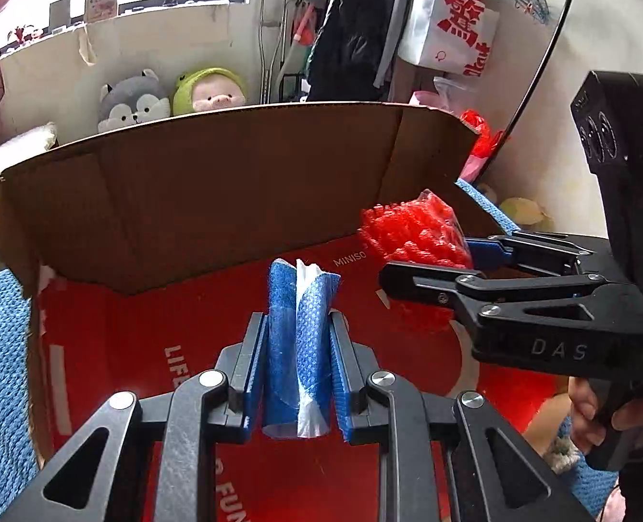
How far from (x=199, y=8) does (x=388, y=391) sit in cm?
174.4

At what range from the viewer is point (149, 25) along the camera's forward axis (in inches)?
37.45

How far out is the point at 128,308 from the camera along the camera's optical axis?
18.1 centimetres

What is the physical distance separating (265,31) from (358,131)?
159.0cm

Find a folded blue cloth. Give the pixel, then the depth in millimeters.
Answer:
(301, 324), 101 millimeters

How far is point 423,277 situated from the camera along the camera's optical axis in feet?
0.432

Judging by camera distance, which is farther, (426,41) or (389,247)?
(426,41)

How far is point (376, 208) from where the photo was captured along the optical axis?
0.153 m

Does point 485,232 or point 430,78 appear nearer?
point 485,232

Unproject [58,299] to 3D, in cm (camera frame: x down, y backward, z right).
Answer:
(2.7, -12.8, -16.0)

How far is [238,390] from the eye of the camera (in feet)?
0.226

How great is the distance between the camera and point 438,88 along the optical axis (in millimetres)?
765

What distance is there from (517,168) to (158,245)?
115.9 centimetres

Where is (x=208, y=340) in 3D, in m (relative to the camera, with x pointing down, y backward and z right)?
(0.056, -0.189, -0.077)

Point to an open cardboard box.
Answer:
(211, 188)

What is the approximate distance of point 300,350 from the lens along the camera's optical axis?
9.5 cm

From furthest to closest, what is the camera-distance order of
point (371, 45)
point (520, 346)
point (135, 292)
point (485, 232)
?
point (371, 45)
point (485, 232)
point (135, 292)
point (520, 346)

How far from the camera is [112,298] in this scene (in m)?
0.172

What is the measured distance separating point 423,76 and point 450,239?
99.2 centimetres
